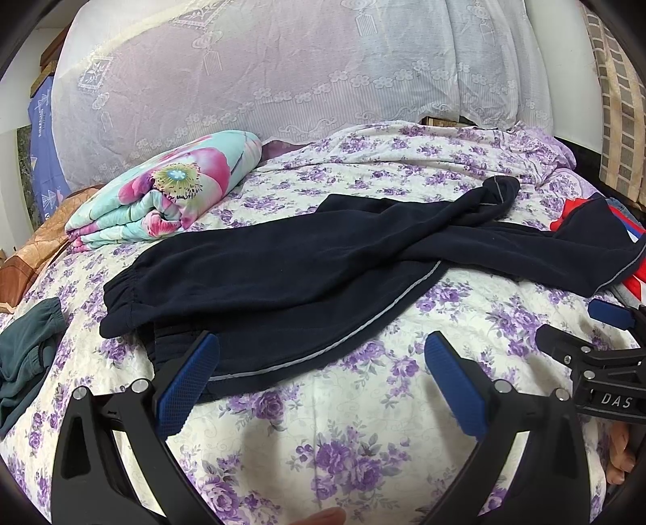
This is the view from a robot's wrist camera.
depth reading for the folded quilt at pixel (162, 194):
0.32 m.
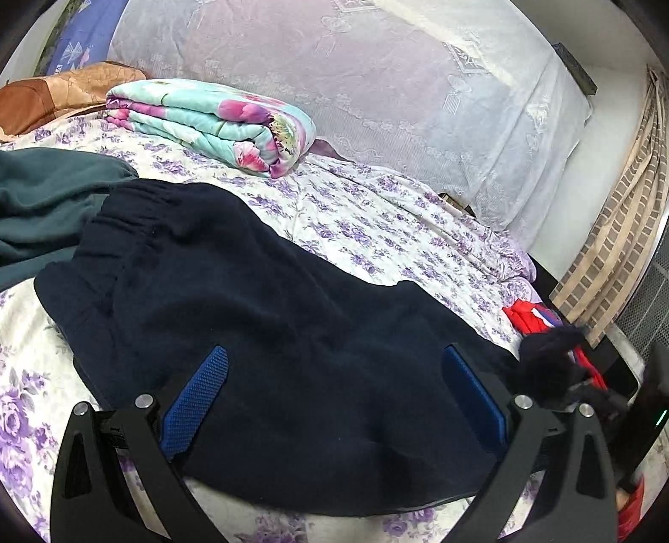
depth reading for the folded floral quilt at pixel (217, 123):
0.37 m.
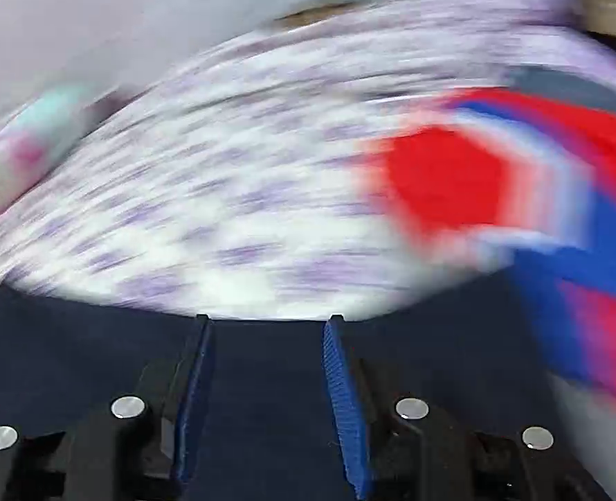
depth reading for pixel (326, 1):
0.71 m.
